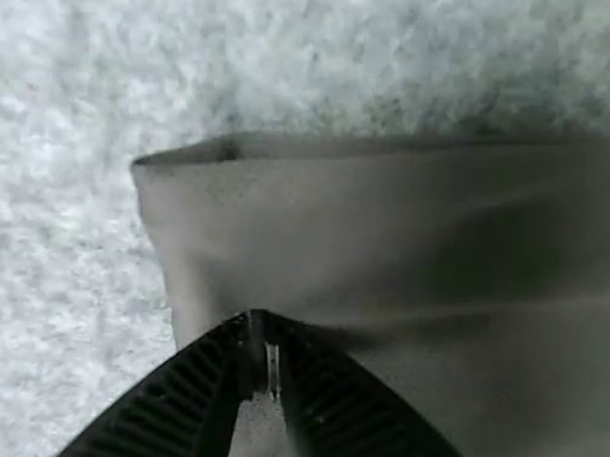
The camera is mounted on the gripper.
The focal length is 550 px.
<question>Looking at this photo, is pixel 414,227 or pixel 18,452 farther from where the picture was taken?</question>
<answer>pixel 18,452</answer>
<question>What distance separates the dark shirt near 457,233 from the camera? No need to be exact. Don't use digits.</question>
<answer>four inches</answer>
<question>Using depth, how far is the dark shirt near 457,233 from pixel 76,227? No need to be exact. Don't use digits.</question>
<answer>three inches</answer>
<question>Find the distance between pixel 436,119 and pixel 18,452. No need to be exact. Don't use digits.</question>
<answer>six inches</answer>
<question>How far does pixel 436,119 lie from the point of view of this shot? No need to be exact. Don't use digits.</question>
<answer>four inches</answer>
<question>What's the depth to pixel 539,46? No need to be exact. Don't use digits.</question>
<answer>three inches</answer>
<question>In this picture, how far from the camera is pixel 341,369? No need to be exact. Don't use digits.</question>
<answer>four inches</answer>
